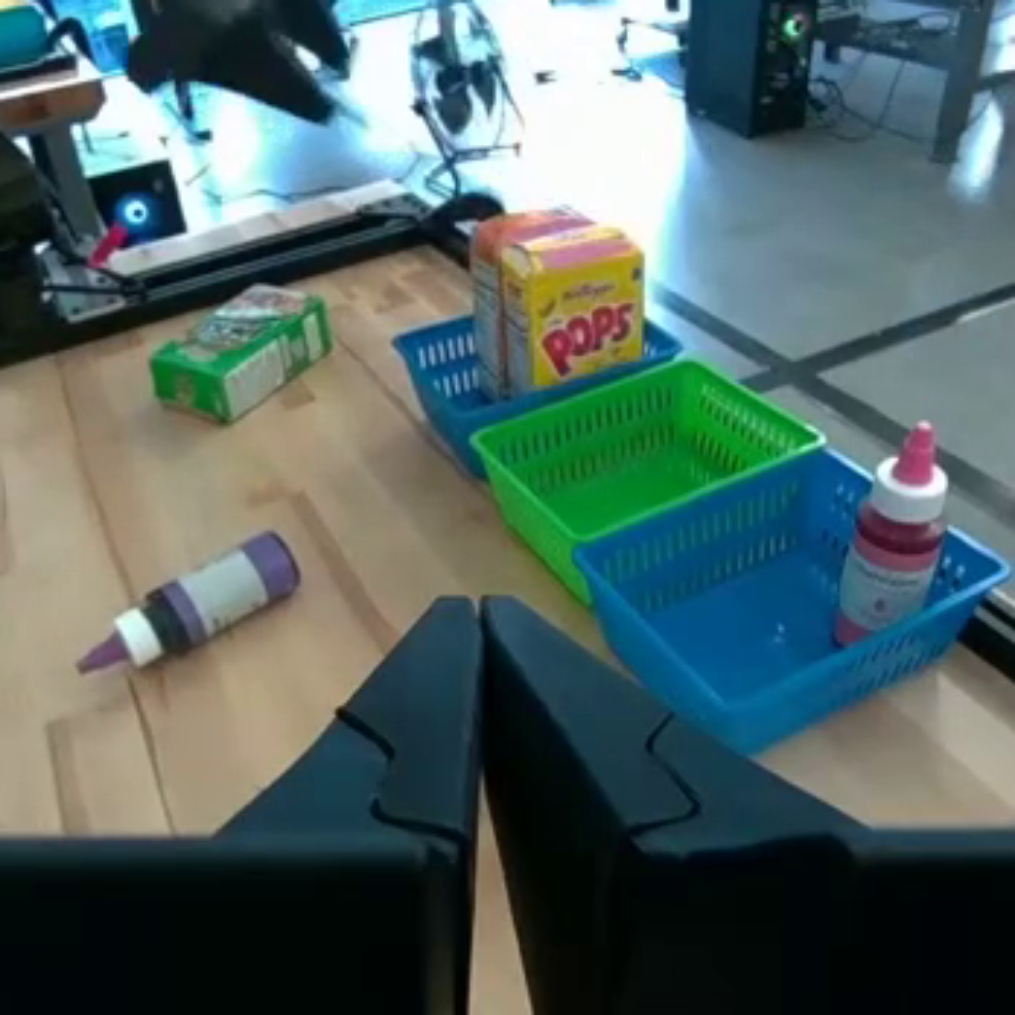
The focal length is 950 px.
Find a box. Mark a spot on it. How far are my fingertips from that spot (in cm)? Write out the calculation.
Where the fingertips would meet: at (495, 649), depth ≈ 10.9 cm
Box: at (255, 342), depth ≈ 67.1 cm
Ahead = object depth − fingertip depth = 67.1 − 10.9 = 56.2 cm
Right of the fingertips ≈ -11.5 cm
Down from the fingertips ≈ -12.0 cm
Total distance = √(ahead² + right² + down²) = √(56.2² + (-11.5)² + (-12.0)²) = 58.6 cm
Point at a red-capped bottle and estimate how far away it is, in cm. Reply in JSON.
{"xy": [896, 543], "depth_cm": 39.1}
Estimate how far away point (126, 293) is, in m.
0.82
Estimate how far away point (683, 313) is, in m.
2.42
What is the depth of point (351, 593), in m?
0.51
